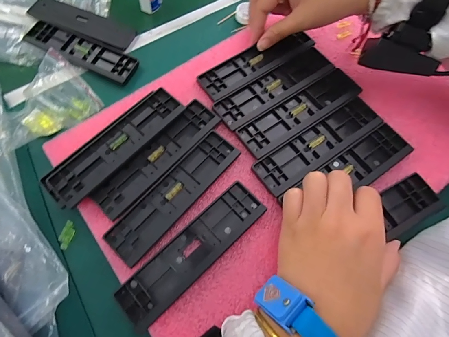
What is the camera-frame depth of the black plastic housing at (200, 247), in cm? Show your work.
Edge pixels: (126, 315), (251, 195)
Actual size across the view ≈ 16.4 cm
Size in pixels = √((251 − 126)² + (315 − 195)²) = 173 px
Focal length ≈ 290 px
Distance = focal length × actual size / size in pixels = 290 × 16.4 / 173 = 27.5 cm
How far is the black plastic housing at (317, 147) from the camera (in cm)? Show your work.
Edge pixels: (262, 183), (369, 106)
Actual size across the view ≈ 14.5 cm
Size in pixels = √((369 − 262)² + (183 − 106)²) = 132 px
Distance = focal length × actual size / size in pixels = 290 × 14.5 / 132 = 31.9 cm
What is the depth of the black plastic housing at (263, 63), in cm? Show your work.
Edge pixels: (204, 91), (304, 33)
Actual size across the view ≈ 14.5 cm
Size in pixels = √((304 − 204)² + (91 − 33)²) = 116 px
Distance = focal length × actual size / size in pixels = 290 × 14.5 / 116 = 36.2 cm
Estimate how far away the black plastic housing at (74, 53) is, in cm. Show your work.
Edge pixels: (30, 29), (133, 74)
Actual size across the view ≈ 15.1 cm
Size in pixels = √((133 − 30)² + (74 − 29)²) = 112 px
Distance = focal length × actual size / size in pixels = 290 × 15.1 / 112 = 39.1 cm
